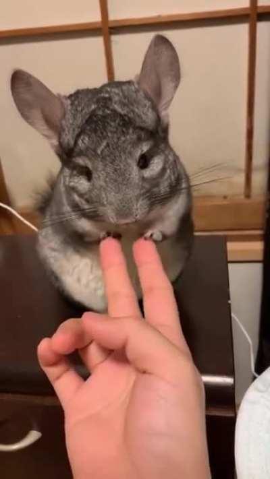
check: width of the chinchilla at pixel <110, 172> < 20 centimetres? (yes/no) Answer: yes
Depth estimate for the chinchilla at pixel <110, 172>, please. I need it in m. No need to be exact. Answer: about 0.72 metres
